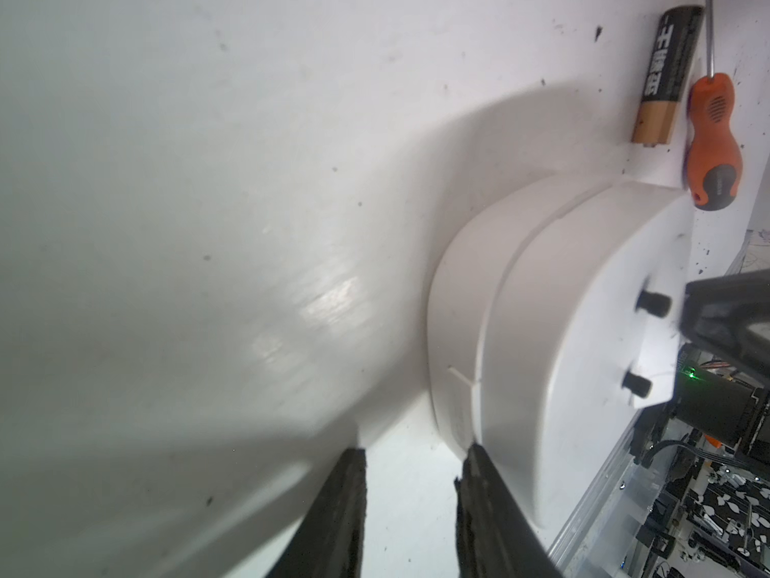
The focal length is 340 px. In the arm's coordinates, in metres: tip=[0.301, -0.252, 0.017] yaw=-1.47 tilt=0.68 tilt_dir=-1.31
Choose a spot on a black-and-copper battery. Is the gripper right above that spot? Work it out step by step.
Black-and-copper battery: pixel (673, 49)
Spot straight below the gripper: (392, 436)
Gap right in the image ≈ 0.135 m
Gap up in the image ≈ 0.107 m
Image right, in the arm's axes = (cos(yaw), sin(yaw)) = (cos(-1.47), sin(-1.47)) = (0.101, -0.995)
Image up, in the arm's axes = (-sin(yaw), cos(yaw)) = (0.995, 0.101)
Move = gap right × image right + gap up × image up = 0.135 × (0.101, -0.995) + 0.107 × (0.995, 0.101) = (0.120, -0.124) m
Target = tip + move = (0.301, -0.252) + (0.120, -0.124) = (0.421, -0.376) m
Distance to move = √(0.120² + (-0.124)²) = 0.173 m
Lined up (within 0.02 m)? 0.173 ≥ 0.02, so no
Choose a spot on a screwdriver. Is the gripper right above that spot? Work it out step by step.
Screwdriver: pixel (714, 162)
Spot straight below the gripper: (392, 436)
Gap right in the image ≈ 0.223 m
Gap up in the image ≈ 0.062 m
Image right, in the arm's axes = (cos(yaw), sin(yaw)) = (cos(-1.47), sin(-1.47)) = (0.101, -0.995)
Image up, in the arm's axes = (-sin(yaw), cos(yaw)) = (0.995, 0.101)
Move = gap right × image right + gap up × image up = 0.223 × (0.101, -0.995) + 0.062 × (0.995, 0.101) = (0.084, -0.216) m
Target = tip + move = (0.301, -0.252) + (0.084, -0.216) = (0.385, -0.468) m
Distance to move = √(0.084² + (-0.216)²) = 0.232 m
Lined up (within 0.02 m)? 0.232 ≥ 0.02, so no
